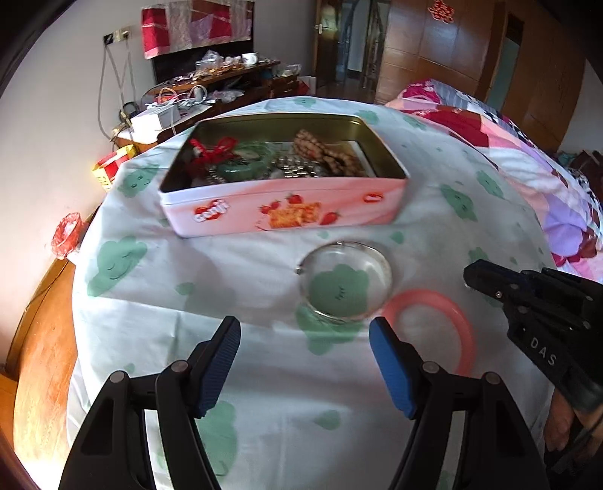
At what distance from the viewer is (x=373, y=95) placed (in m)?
2.770

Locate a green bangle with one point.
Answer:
[245,166]

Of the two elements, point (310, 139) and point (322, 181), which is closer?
point (322, 181)

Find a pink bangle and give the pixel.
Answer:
[433,332]

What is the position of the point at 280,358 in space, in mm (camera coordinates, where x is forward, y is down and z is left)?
(123, 56, 13)

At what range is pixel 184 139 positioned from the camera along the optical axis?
0.268 m

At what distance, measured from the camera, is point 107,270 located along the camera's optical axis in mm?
138

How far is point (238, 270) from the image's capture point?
0.161 meters

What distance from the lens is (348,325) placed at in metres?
0.141

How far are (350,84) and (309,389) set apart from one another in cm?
438.7

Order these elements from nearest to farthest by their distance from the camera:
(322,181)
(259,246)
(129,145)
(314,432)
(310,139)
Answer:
(314,432) < (322,181) < (259,246) < (310,139) < (129,145)

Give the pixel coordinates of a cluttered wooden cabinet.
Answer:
(211, 83)

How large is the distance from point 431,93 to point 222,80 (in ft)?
4.132

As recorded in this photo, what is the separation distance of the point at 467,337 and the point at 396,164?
15.3cm

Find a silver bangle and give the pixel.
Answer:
(345,281)

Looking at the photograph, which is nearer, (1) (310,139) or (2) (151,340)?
(2) (151,340)

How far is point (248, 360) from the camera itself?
0.119m

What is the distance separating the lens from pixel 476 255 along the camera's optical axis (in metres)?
0.180

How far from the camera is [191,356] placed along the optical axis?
79 mm

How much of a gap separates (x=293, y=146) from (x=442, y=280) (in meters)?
0.217

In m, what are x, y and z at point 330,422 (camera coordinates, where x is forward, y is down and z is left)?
(0.098, 0.084, -0.014)

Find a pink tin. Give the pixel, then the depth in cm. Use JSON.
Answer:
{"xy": [286, 209], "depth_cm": 16.9}
